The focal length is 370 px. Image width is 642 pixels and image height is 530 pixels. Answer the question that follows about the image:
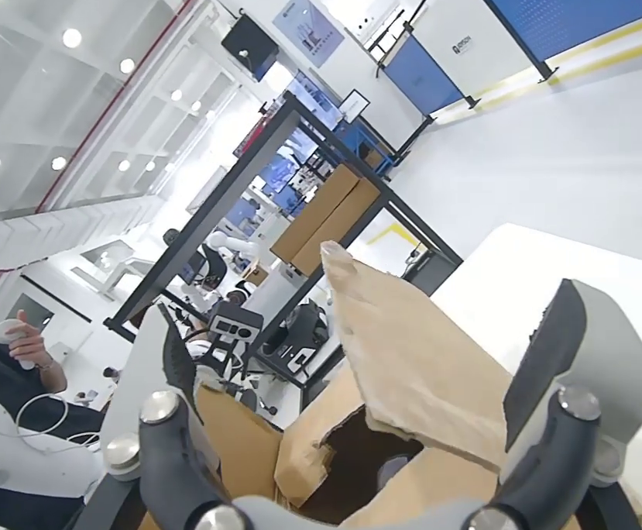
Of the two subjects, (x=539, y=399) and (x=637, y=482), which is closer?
(x=539, y=399)

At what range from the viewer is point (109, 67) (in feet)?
17.06

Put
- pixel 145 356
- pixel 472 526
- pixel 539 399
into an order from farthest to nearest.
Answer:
pixel 145 356, pixel 539 399, pixel 472 526

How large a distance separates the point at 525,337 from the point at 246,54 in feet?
14.37

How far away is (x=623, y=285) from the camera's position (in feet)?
1.21

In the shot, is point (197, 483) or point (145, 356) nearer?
point (197, 483)

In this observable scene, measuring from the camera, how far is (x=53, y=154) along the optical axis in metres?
5.34

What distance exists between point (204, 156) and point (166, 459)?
6.16 m

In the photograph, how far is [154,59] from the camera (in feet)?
17.70

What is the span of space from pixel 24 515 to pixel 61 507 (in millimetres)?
67

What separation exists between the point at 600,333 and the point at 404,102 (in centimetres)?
464.8

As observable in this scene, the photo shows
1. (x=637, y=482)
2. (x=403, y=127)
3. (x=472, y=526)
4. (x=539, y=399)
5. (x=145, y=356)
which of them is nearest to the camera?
(x=472, y=526)

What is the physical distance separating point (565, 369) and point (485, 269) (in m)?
0.61

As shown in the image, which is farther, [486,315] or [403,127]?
[403,127]

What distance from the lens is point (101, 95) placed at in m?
5.43

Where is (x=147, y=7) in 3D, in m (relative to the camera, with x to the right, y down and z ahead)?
(-2.278, -3.338, 5.073)

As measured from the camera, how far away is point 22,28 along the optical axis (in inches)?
155.92

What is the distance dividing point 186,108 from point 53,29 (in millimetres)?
1966

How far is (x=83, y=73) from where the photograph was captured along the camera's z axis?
4.99 meters

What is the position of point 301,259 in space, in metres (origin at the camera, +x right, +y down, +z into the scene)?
(-0.048, -0.004, 0.996)

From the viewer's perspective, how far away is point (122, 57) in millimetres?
5327

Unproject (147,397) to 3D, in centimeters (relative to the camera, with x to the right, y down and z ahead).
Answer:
(-3.9, 3.0, 9.0)

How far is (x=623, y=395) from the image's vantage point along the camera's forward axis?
0.07 m
